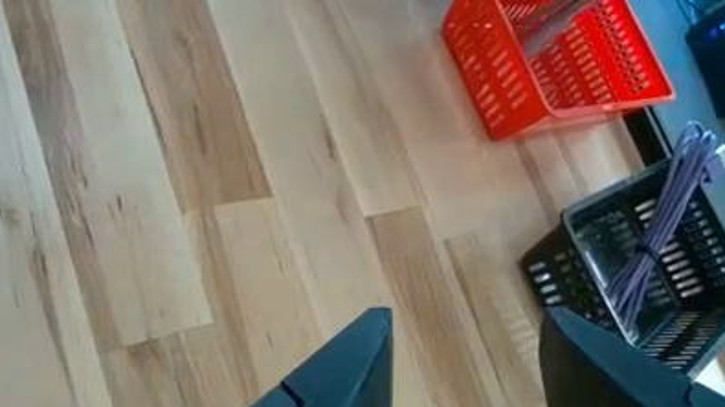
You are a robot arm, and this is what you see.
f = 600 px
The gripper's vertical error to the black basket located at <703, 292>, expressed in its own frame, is 13.3 cm down.
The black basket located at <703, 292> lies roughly 36.2 cm from the fingertips.
